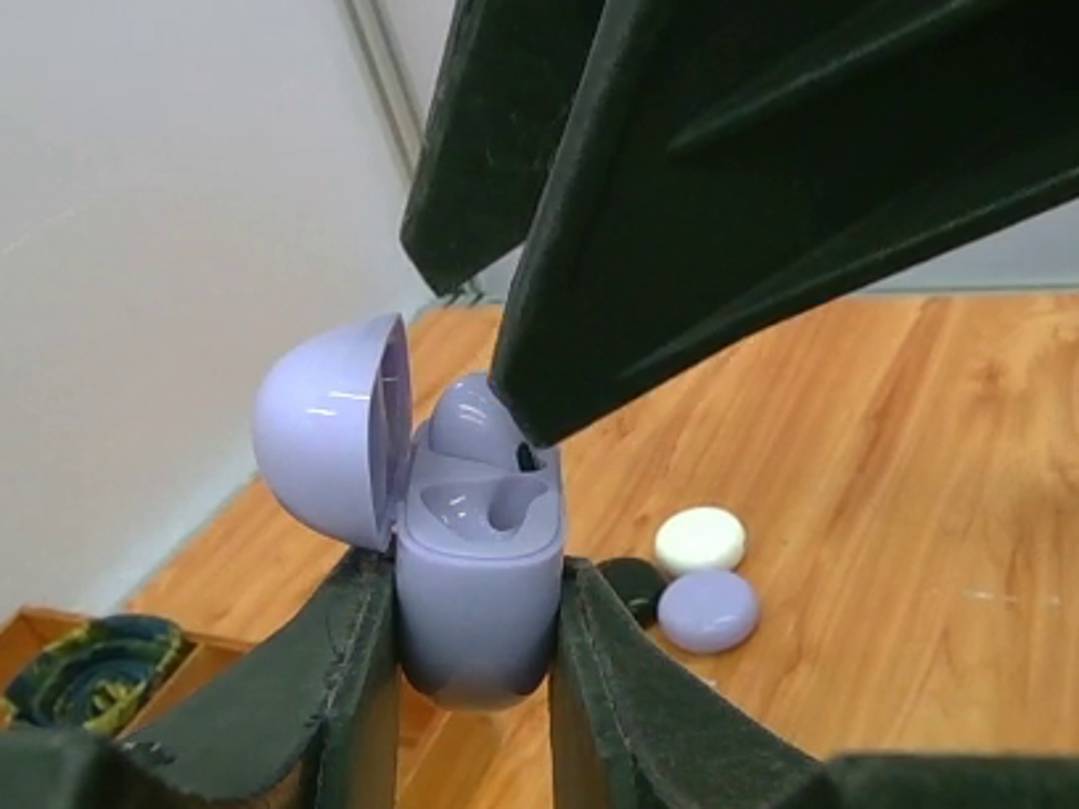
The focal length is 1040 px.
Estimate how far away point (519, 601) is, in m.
0.116
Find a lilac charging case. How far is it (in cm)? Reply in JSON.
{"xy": [469, 508], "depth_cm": 12.4}
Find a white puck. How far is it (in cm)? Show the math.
Pixel: (704, 538)
Edges: (653, 545), (747, 535)
Size in pixels = √((747 − 653)² + (545 − 535)²) = 95 px
True size ≈ 5.0 cm
Distance from the camera = focal length × true size / size in pixels = 1040 × 5.0 / 95 = 54.7 cm
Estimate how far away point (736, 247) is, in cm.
11.4
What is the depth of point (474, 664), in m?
0.119
